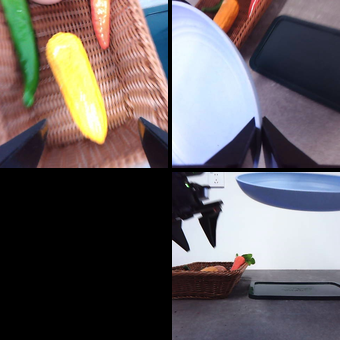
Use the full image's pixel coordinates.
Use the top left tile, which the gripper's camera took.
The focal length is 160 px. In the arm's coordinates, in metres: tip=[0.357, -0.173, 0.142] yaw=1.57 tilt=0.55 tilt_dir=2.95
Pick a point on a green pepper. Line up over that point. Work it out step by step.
Green pepper: at (22, 49)
Going straight down, the gripper lands at: (88, 119)
Offset right in the image ≈ -0.083 m
Offset up in the image ≈ 0.089 m
Image right, in the arm's axes = (cos(yaw), sin(yaw)) = (cos(1.57), sin(1.57)) = (0.001, 1.000)
Image up, in the arm's axes = (-sin(yaw), cos(yaw)) = (-1.000, 0.001)
Move = offset right × image right + offset up × image up = -0.083 × (0.001, 1.000) + 0.089 × (-1.000, 0.001) = (-0.089, -0.083) m
Target = tip + move = (0.357, -0.173) + (-0.089, -0.083) = (0.268, -0.256) m
Distance to move = √((-0.089)² + (-0.083)²) = 0.122 m
Lined up to begin with (within 0.02 m)? 0.122 ≥ 0.02, so no
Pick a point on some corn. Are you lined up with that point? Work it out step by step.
Corn: at (77, 88)
Going straight down, the gripper lands at: (88, 119)
Offset right in the image ≈ -0.013 m
Offset up in the image ≈ 0.036 m
Image right, in the arm's axes = (cos(yaw), sin(yaw)) = (cos(1.57), sin(1.57)) = (0.001, 1.000)
Image up, in the arm's axes = (-sin(yaw), cos(yaw)) = (-1.000, 0.001)
Move = offset right × image right + offset up × image up = -0.013 × (0.001, 1.000) + 0.036 × (-1.000, 0.001) = (-0.036, -0.013) m
Target = tip + move = (0.357, -0.173) + (-0.036, -0.013) = (0.321, -0.186) m
Distance to move = √((-0.036)² + (-0.013)²) = 0.038 m
Lined up (within 0.02 m)? 0.038 ≥ 0.02, so no
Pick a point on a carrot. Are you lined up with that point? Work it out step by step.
Carrot: at (100, 21)
Going straight down, the gripper lands at: (88, 119)
Offset right in the image ≈ 0.019 m
Offset up in the image ≈ 0.134 m
Image right, in the arm's axes = (cos(yaw), sin(yaw)) = (cos(1.57), sin(1.57)) = (0.001, 1.000)
Image up, in the arm's axes = (-sin(yaw), cos(yaw)) = (-1.000, 0.001)
Move = offset right × image right + offset up × image up = 0.019 × (0.001, 1.000) + 0.134 × (-1.000, 0.001) = (-0.134, 0.019) m
Target = tip + move = (0.357, -0.173) + (-0.134, 0.019) = (0.223, -0.154) m
Distance to move = √((-0.134)² + 0.019²) = 0.135 m
Lined up (within 0.02 m)? 0.135 ≥ 0.02, so no
